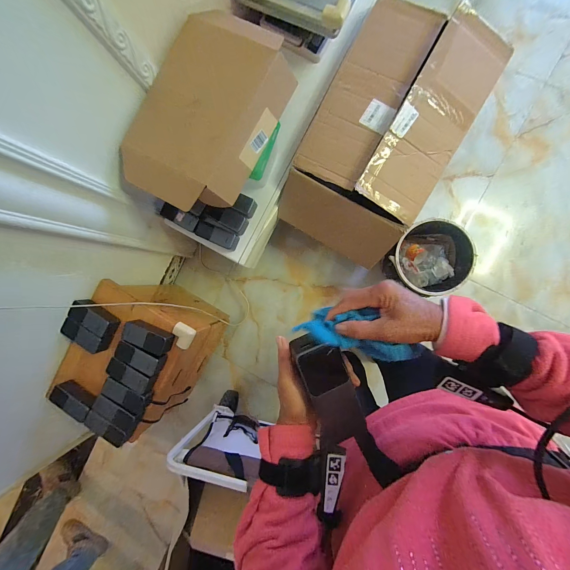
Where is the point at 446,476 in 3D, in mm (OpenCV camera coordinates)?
(143, 169, 224)

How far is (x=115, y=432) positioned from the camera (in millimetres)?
717

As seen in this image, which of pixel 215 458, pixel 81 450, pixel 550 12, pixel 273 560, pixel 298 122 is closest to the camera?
pixel 273 560

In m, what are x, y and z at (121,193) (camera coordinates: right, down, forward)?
(-0.446, -0.252, 0.697)

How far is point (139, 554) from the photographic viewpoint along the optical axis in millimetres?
1548

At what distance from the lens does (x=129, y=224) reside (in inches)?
30.34

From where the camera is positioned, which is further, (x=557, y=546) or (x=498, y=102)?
(x=498, y=102)

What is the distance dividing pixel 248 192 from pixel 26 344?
80.6cm

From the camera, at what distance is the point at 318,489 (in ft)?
1.02

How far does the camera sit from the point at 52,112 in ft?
1.93

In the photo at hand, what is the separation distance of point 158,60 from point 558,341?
2.991 ft

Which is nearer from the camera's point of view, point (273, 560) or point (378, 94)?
point (273, 560)

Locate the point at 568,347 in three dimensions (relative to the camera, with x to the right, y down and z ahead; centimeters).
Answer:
(25.5, 5.6, 22.8)

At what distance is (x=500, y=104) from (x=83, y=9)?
1.39m

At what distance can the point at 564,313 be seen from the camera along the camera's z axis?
3.318 feet

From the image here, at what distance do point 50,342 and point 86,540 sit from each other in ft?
3.52

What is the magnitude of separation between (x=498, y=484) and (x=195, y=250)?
3.932ft

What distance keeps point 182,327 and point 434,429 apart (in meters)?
0.64

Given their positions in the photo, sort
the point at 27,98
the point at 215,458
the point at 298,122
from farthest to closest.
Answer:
the point at 298,122 → the point at 215,458 → the point at 27,98

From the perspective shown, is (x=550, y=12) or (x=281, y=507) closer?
(x=281, y=507)

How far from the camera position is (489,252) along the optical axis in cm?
106.9

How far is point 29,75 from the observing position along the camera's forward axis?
1.751 feet

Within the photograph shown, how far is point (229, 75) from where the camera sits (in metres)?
0.61
